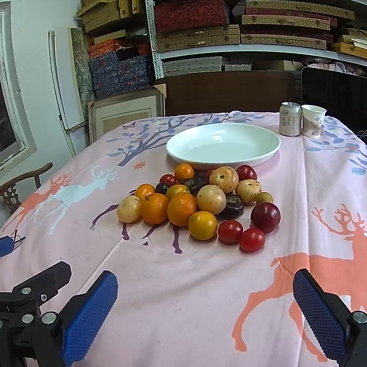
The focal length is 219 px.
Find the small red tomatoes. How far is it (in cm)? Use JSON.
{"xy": [251, 239], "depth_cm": 25.3}
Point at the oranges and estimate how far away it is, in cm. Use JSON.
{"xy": [182, 208], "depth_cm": 28.6}
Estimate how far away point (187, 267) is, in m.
0.25
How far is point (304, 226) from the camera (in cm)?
28.1
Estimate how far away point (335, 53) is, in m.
0.90
